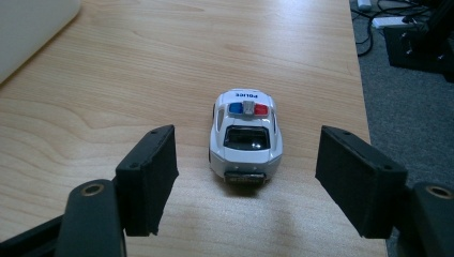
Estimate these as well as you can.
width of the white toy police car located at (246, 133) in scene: 3.9 centimetres
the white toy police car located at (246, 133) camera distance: 12.4 centimetres
